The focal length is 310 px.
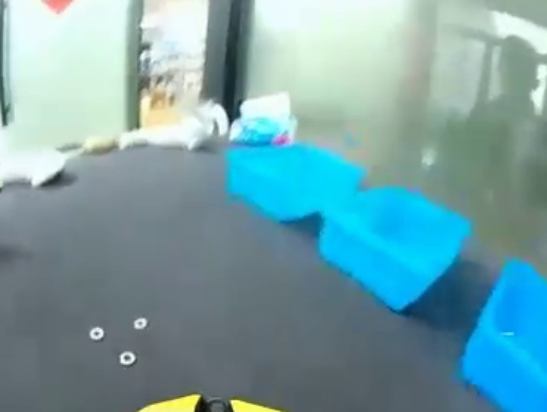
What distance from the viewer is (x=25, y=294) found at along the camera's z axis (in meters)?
0.19

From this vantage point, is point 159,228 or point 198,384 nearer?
point 198,384

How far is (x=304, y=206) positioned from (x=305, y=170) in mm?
129

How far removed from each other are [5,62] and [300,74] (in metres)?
1.48

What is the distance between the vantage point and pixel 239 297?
0.781 feet

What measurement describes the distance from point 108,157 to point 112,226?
28.0 centimetres

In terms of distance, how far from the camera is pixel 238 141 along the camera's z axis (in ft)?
2.23

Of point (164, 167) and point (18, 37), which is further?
point (18, 37)

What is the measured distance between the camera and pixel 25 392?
0.384 feet

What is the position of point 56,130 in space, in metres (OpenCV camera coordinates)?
(-1.131, -0.456, 1.357)

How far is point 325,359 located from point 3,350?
0.748 ft

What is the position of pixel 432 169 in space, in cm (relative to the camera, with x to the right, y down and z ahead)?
(27.7, -7.1, 49.1)

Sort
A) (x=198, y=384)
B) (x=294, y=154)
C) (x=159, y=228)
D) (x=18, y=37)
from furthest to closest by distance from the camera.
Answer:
(x=18, y=37) → (x=294, y=154) → (x=159, y=228) → (x=198, y=384)

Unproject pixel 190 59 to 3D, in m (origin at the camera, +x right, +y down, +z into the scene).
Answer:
(-0.427, -0.845, 1.597)

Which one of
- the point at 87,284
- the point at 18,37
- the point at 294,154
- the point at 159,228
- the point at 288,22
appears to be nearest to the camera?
the point at 87,284

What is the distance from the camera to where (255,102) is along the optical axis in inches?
26.31

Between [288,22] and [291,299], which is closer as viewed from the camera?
[291,299]

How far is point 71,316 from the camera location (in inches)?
7.19

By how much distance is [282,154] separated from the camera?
471 mm

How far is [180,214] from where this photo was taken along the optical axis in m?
0.35

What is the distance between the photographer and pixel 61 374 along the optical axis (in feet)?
0.45

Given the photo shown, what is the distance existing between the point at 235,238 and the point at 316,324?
0.435 ft

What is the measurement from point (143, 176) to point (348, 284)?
0.34m
